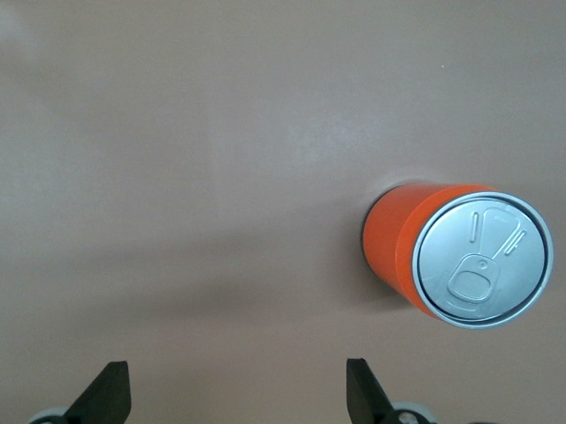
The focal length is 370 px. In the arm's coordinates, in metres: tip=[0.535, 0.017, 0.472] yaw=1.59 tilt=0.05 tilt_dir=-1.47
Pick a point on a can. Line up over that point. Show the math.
Can: at (465, 250)
Spot straight below the gripper: (266, 231)
Error right in the picture ~ 0.239 m
Error up in the picture ~ 0.000 m
Picture right, in the arm's axes = (cos(yaw), sin(yaw)) = (cos(1.59), sin(1.59)) = (-0.019, 1.000)
Picture up, in the arm's axes = (-sin(yaw), cos(yaw)) = (-1.000, -0.019)
Move = error right * picture right + error up * picture up = 0.239 * (-0.019, 1.000) + 0.000 * (-1.000, -0.019) = (-0.005, 0.239) m
Goal = tip + move = (0.535, 0.017) + (-0.005, 0.239) = (0.530, 0.256) m
Length of the move = sqrt((-0.005)**2 + 0.239**2) = 0.239 m
Lined up before the move (within 0.02 m)? 0.239 >= 0.02, so no
